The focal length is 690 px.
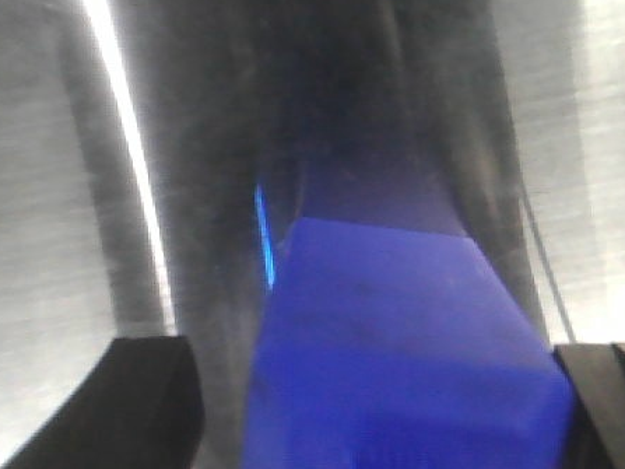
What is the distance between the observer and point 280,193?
0.15 meters

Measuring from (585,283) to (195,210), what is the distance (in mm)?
90

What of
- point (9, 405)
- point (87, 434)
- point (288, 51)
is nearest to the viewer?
point (87, 434)

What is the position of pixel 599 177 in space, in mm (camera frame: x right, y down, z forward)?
(64, -13, 149)

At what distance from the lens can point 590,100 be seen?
146 millimetres

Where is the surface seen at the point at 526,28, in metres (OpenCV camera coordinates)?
(0.045, -0.044, 0.142)

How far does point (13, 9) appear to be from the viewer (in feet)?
0.47

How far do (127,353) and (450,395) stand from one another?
47 mm

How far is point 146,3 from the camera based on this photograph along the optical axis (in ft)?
0.47

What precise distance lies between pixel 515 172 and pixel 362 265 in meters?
0.05

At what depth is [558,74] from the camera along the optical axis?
14.5 cm

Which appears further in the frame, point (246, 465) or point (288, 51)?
point (288, 51)

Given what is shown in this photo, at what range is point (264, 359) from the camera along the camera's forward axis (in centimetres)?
8.9

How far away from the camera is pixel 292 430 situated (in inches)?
3.33

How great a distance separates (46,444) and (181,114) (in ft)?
0.27

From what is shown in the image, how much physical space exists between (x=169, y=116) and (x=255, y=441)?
0.260ft

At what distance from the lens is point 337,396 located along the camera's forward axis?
85 millimetres

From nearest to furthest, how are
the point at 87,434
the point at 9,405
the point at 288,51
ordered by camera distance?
1. the point at 87,434
2. the point at 288,51
3. the point at 9,405

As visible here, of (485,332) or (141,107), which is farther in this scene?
(141,107)

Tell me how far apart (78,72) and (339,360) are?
9.3 cm

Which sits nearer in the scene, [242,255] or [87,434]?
[87,434]

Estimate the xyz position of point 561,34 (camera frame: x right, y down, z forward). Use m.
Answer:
(0.053, -0.043, 0.143)

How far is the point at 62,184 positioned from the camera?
0.500 ft
